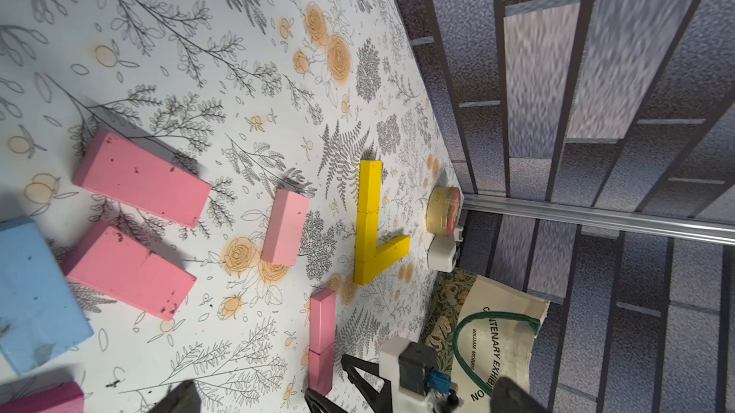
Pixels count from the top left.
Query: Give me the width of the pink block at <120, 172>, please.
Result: 2.7 centimeters
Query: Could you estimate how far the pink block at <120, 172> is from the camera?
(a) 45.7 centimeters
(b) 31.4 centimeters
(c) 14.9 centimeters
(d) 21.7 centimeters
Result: c
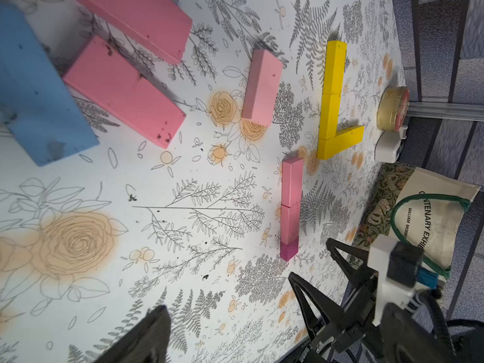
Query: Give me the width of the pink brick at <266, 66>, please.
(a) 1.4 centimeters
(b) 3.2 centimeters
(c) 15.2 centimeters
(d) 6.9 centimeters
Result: b
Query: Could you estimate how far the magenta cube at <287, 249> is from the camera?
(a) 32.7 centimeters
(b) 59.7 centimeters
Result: a
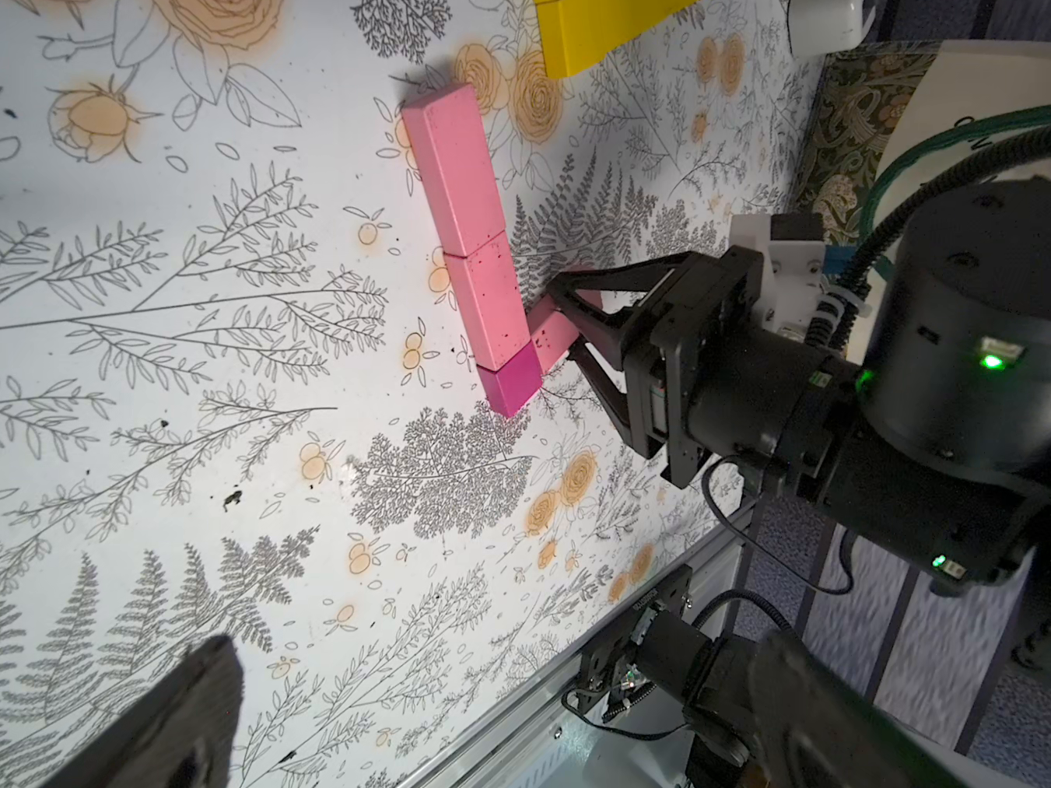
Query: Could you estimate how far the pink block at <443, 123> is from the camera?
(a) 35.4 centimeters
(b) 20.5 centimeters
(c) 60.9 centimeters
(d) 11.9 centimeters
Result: b
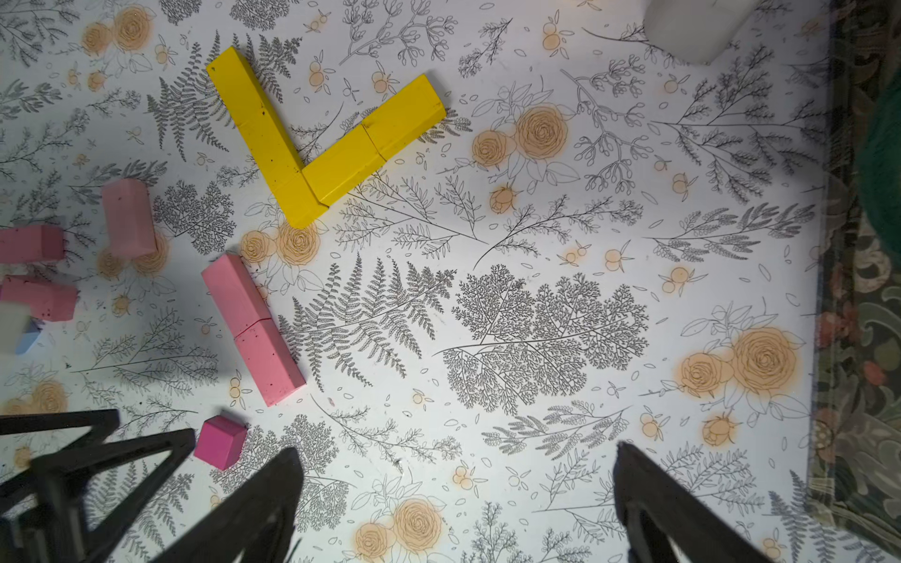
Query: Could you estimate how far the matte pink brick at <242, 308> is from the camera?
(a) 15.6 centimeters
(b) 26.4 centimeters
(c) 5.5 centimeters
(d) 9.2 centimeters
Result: b
